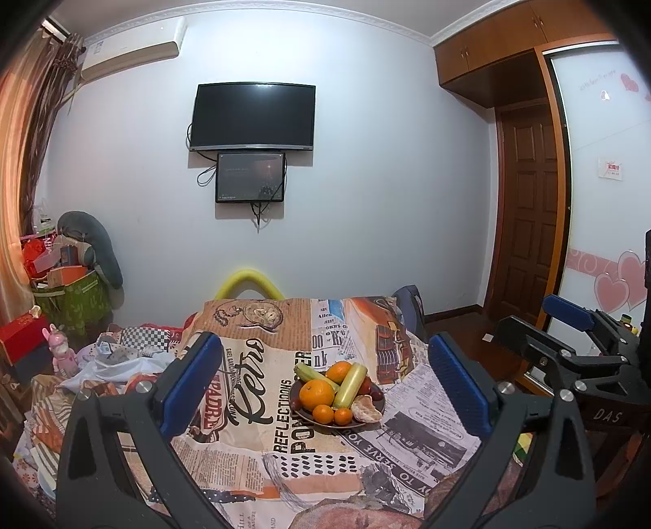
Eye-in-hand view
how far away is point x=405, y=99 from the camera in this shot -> About 1.496 metres from the camera.
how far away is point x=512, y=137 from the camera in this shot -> About 1.538 metres from the camera.
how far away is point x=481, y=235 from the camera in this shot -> About 1.977 metres from the camera.
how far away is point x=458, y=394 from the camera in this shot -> About 0.075 metres from the camera.
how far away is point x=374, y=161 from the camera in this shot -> About 1.547 metres from the camera.
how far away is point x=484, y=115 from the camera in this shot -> About 1.720 metres from the camera.
